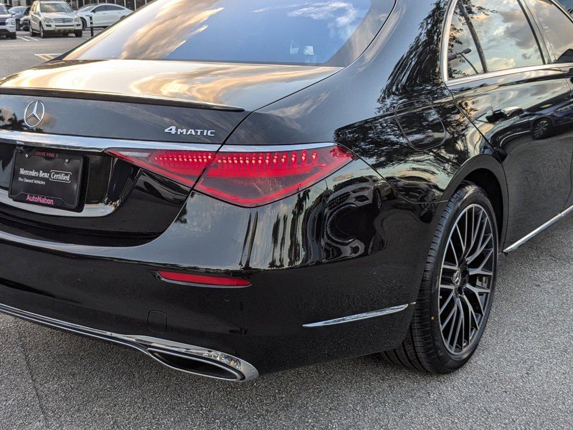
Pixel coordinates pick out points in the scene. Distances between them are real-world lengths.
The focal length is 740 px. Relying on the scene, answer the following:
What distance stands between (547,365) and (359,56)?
160 centimetres

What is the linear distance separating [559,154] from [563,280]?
2.44 feet

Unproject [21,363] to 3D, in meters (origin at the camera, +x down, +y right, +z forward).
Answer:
(0.66, -1.17, 3.24)

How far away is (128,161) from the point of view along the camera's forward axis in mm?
2338

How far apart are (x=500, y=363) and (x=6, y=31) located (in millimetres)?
39673

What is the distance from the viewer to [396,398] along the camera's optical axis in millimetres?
2964

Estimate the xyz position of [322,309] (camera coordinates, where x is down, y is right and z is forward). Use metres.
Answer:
(0.31, 0.12, 2.42)

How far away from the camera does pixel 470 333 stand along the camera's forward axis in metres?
3.20

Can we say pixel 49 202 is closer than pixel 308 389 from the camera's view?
Yes

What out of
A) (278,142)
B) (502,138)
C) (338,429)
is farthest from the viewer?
(502,138)

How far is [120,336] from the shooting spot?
2.45 metres

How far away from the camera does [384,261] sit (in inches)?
100

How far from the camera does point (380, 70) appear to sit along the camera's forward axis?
2.69 m

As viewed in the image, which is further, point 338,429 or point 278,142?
point 338,429

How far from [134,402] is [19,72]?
1.47m

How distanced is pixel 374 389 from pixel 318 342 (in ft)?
2.24

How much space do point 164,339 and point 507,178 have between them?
183cm

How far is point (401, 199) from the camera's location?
2.59 metres

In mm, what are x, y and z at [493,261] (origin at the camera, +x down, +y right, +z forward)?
(212, 943, 3368)

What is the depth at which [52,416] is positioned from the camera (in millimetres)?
2813

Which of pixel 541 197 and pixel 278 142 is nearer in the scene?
pixel 278 142

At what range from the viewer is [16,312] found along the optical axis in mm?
2653

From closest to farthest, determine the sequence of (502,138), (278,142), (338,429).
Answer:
(278,142) < (338,429) < (502,138)
